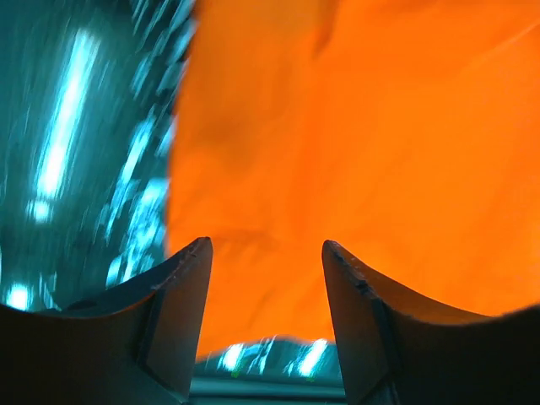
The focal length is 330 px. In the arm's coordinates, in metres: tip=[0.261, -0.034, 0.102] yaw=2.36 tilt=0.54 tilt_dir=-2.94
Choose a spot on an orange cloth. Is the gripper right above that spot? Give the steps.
Orange cloth: pixel (372, 126)
Where the gripper would land: (226, 179)
Error right in the image ~ 0.110 m
Error up in the image ~ 0.033 m
Image right, in the arm's axes = (cos(yaw), sin(yaw)) = (cos(2.36), sin(2.36)) = (-0.710, 0.704)
Image up, in the arm's axes = (-sin(yaw), cos(yaw)) = (-0.704, -0.710)
Move = error right * image right + error up * image up = 0.110 * (-0.710, 0.704) + 0.033 * (-0.704, -0.710) = (-0.101, 0.054) m
Target = tip + move = (0.261, -0.034) + (-0.101, 0.054) = (0.160, 0.020) m
Distance to move = sqrt((-0.101)**2 + 0.054**2) = 0.115 m
Lined up (within 0.02 m)? 0.115 >= 0.02, so no
